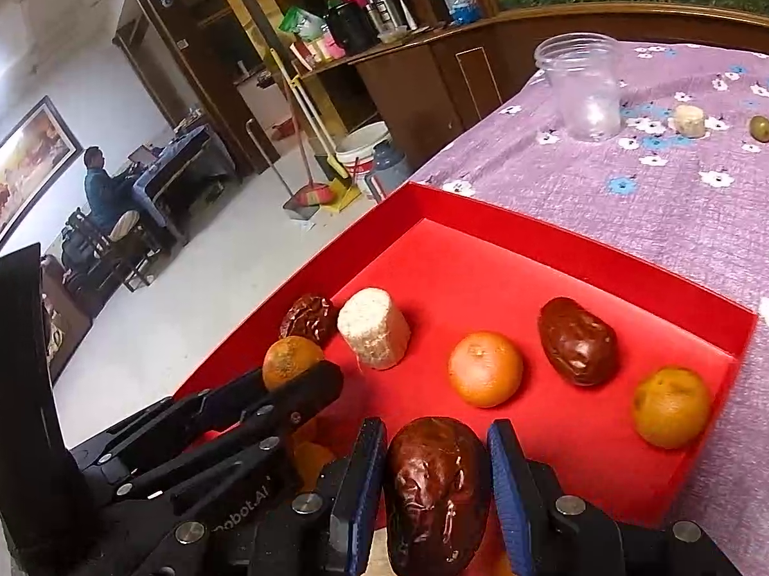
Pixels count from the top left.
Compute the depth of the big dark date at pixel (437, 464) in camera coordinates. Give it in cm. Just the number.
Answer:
10.1
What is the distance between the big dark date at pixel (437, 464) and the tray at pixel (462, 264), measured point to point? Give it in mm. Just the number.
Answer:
163
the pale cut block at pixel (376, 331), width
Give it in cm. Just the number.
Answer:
3.1
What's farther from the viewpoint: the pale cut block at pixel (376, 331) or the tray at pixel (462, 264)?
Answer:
tray
